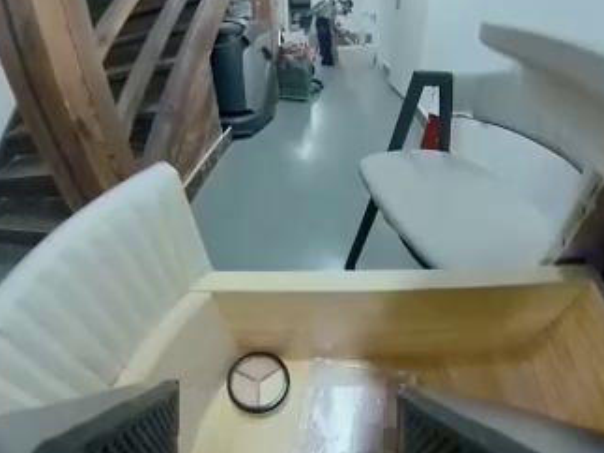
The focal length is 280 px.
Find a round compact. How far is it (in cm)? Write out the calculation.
Pixel: (258, 384)
Opposite edges: (258, 352), (258, 414)
Apparent size = 414 - 352 = 62 px
Physical size ≈ 4.8 cm
Depth = focal length * physical size / apparent size = 280 * 4.8 / 62 = 21.7 cm
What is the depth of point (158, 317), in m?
0.147
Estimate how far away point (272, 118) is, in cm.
208.4
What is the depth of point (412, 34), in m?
1.979
